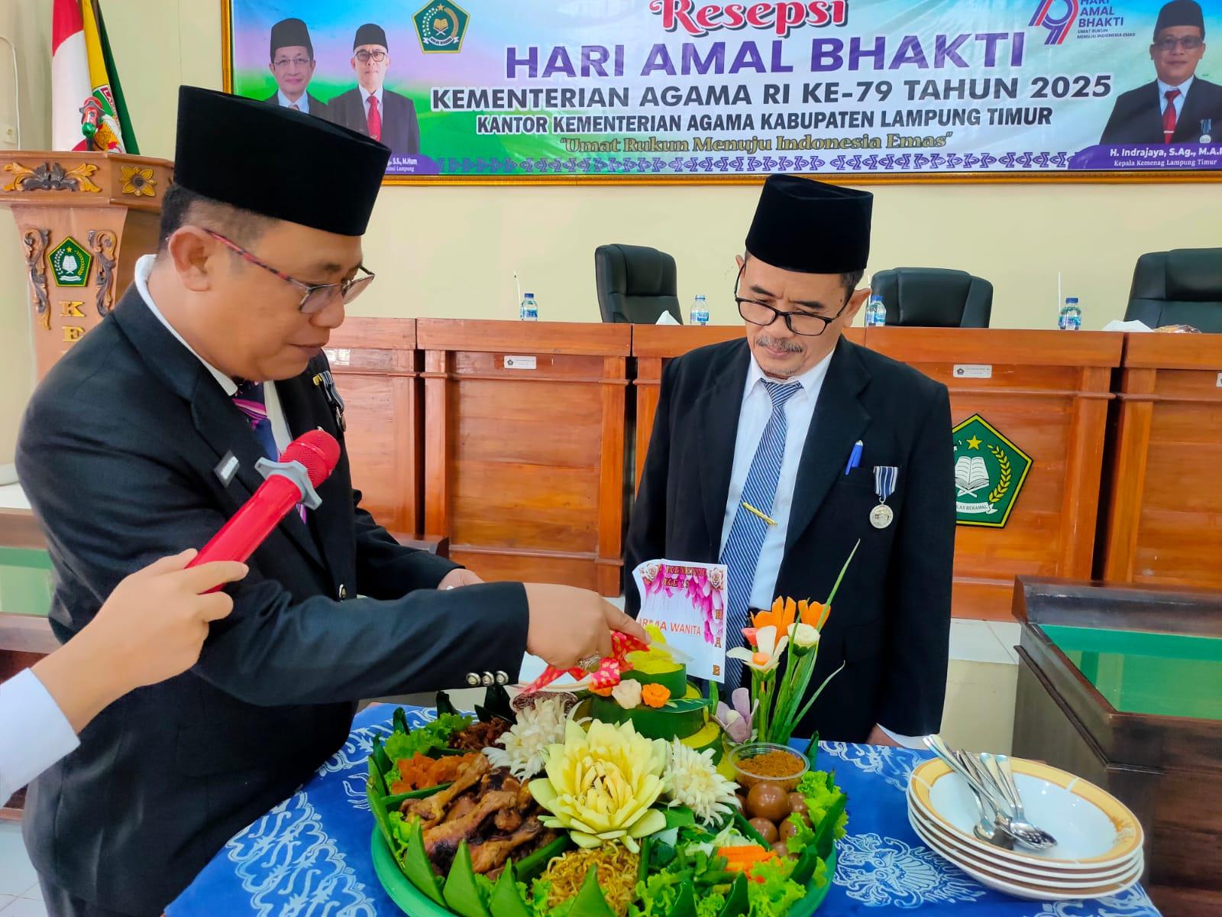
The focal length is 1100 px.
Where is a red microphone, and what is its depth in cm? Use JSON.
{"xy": [275, 497], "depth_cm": 95.7}
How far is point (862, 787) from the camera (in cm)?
129.3
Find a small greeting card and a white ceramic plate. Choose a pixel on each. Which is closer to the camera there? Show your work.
Small greeting card: pixel (687, 610), depth ≈ 124.2 cm
White ceramic plate: pixel (1011, 866), depth ≈ 107.1 cm
Compare the depths: 107.1 < 124.2
Closer to the camera: white ceramic plate
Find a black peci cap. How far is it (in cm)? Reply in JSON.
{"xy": [276, 162], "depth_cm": 112.4}
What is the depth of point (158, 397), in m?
1.140
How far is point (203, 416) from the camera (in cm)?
116.3
